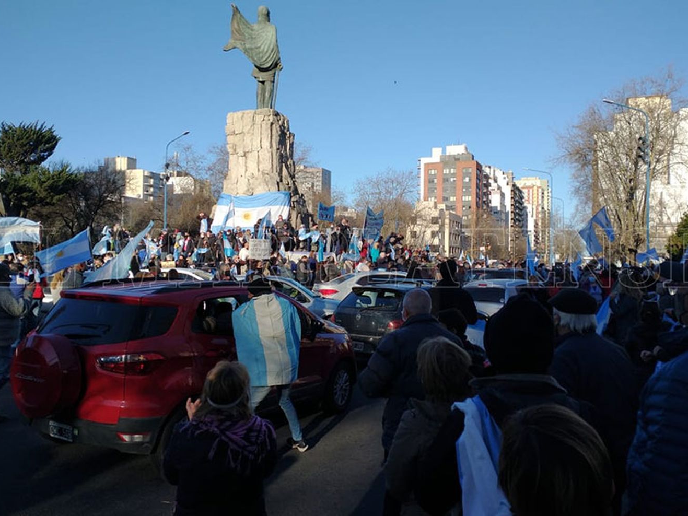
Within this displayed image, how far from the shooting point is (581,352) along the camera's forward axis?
11.4ft

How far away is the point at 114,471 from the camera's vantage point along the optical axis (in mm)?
5446

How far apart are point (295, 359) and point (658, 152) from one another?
45.8 metres

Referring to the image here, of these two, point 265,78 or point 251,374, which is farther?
point 265,78

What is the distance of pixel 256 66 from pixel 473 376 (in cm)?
2946

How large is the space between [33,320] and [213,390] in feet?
38.3

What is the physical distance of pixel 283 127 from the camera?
30.8m

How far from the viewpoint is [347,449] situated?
624cm

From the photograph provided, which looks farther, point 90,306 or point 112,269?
point 112,269

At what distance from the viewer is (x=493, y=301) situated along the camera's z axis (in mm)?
12108

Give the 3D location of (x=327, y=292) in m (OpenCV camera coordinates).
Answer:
(-0.42, 0.87, 14.77)

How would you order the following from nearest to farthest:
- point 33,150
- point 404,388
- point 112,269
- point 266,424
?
point 266,424
point 404,388
point 112,269
point 33,150

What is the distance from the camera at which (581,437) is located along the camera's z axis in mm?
1696

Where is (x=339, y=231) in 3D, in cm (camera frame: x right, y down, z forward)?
(-21, -120, 2614)

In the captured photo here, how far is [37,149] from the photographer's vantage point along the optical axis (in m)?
48.9

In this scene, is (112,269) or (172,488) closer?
(172,488)

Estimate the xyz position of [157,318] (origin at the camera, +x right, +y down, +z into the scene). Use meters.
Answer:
(-1.70, 0.55, 5.35)

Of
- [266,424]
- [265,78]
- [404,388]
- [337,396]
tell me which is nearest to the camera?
[266,424]

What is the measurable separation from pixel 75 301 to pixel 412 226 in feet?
208

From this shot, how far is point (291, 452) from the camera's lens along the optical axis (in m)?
6.06

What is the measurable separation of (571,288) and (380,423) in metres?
3.87

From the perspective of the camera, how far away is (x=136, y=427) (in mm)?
4958

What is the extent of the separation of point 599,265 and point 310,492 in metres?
19.9
